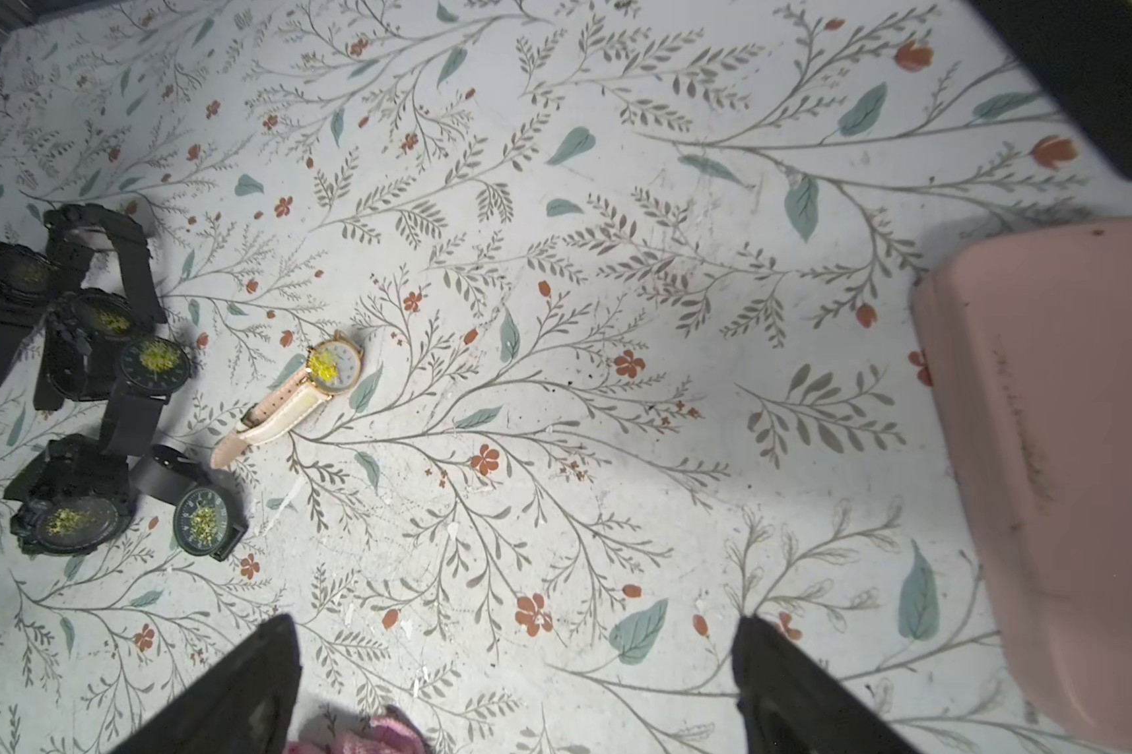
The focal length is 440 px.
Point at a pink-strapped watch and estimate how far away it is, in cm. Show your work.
Position in the image: (329, 375)
Edges: (218, 443), (359, 349)
Span in the image = sqrt((359 - 218)**2 + (443 - 349)**2) = 169 px
Real span ~ 10.7 cm
Depth = focal length * real span / span in the image = 440 * 10.7 / 169 = 27.9 cm
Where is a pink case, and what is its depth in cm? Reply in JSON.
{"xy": [1046, 317], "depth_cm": 16.2}
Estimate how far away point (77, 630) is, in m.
0.302
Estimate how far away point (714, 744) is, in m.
0.188
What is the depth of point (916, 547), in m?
0.182
